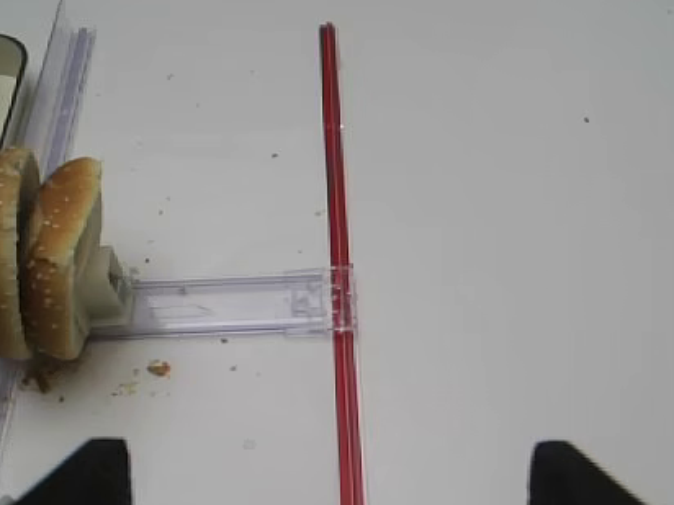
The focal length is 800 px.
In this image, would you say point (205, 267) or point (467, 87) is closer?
point (205, 267)

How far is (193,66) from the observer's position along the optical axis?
52.8 centimetres

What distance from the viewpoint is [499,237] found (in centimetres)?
43.3

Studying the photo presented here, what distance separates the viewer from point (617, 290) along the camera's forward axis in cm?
41.0

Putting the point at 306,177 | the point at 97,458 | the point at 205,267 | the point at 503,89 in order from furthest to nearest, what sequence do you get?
the point at 503,89 > the point at 306,177 > the point at 205,267 > the point at 97,458

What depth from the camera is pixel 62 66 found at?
52.8 cm

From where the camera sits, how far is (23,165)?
1.121 feet

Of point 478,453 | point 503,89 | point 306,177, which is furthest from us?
point 503,89

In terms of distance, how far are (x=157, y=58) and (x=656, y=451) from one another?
38.3cm

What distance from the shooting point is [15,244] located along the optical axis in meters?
0.319

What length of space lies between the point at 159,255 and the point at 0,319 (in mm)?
115

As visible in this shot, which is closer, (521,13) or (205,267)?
(205,267)

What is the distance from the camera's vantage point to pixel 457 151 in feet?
1.555

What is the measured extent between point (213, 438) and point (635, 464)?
188mm

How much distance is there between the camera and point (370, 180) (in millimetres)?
461

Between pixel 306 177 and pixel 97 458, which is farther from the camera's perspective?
pixel 306 177

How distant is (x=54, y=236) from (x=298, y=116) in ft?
0.678

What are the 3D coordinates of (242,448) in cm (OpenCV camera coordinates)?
(-4.3, 8.9, 35.9)

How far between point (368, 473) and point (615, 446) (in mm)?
111

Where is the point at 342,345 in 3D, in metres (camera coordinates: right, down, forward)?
(0.003, 0.046, 0.392)

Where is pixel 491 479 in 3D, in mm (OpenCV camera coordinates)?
(68, 100, 348)

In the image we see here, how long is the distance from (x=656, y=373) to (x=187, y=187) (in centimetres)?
26.8

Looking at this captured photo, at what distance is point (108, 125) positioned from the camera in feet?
1.620
